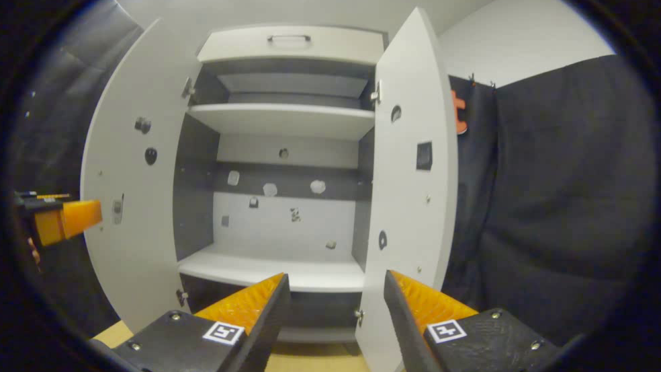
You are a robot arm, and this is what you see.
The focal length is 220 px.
Estimate how far the dark handle at (307, 38) lies from point (261, 77) in the physical scene.
0.207 metres.
Which of point (390, 153) or the dark handle at (307, 38) is the shorter distance from the camera?
Point (390, 153).
Distance of point (478, 172) relative to point (441, 239)?
0.818 metres.
Depth to point (441, 239), please.
0.209 metres.
